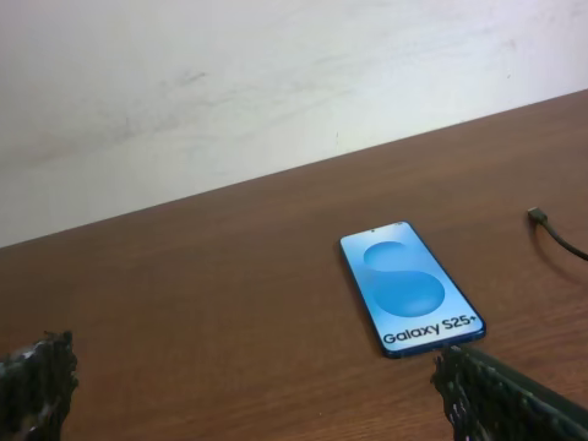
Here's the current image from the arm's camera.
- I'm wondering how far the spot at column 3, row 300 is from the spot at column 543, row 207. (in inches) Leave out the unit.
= 25.0
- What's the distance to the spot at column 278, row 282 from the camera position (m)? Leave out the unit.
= 0.398
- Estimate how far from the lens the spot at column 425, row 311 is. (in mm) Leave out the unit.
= 317
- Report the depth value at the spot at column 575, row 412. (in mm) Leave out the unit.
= 69
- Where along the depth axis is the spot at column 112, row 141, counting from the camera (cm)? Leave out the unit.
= 57.4
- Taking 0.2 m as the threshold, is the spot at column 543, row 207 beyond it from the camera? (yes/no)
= Yes.
